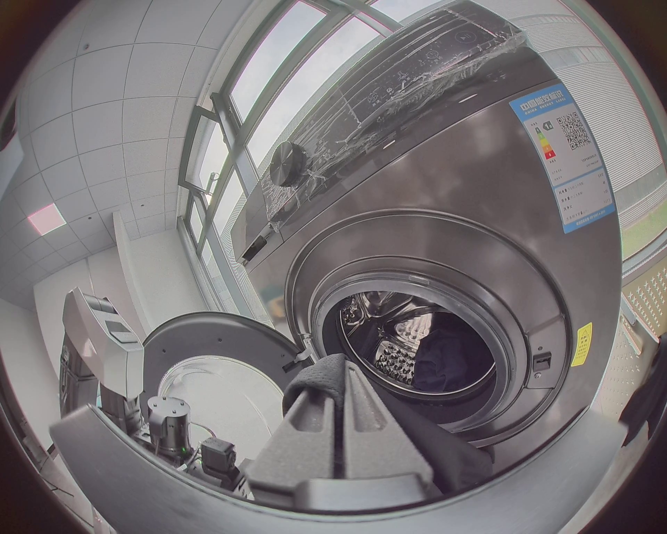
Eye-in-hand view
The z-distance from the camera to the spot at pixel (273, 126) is 119 cm.
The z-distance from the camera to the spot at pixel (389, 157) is 14 cm.
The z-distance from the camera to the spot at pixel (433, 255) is 16 cm.
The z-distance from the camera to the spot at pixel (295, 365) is 34 cm.
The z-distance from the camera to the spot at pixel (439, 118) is 11 cm.
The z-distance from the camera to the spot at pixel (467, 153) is 11 cm.
